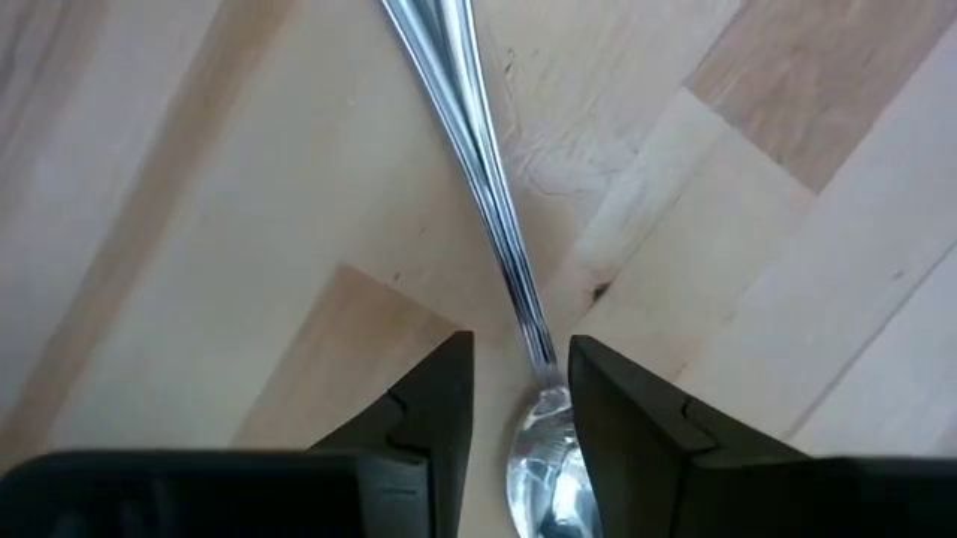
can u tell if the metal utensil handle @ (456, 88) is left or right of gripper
Left.

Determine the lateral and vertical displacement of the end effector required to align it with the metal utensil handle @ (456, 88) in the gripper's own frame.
1.5 cm left, 5.5 cm up.

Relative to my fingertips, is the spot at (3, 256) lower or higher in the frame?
Higher.

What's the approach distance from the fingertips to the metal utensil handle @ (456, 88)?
1.0 cm.

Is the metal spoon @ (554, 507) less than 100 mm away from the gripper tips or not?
Yes.

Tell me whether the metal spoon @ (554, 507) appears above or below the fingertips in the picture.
Below.

